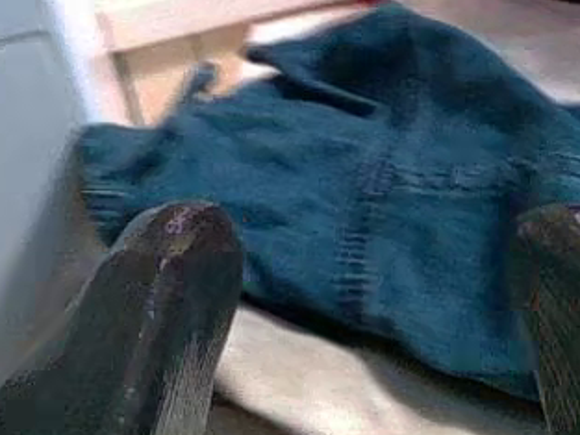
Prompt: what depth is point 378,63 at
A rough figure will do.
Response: Close to 34 cm.

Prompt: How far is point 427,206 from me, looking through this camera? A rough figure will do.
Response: Somewhere near 26 cm.

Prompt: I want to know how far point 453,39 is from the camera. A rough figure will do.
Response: Somewhere near 32 cm.

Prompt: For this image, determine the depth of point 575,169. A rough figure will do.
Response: Depth: 25 cm.

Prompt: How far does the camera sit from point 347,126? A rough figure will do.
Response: Estimated at 32 cm.

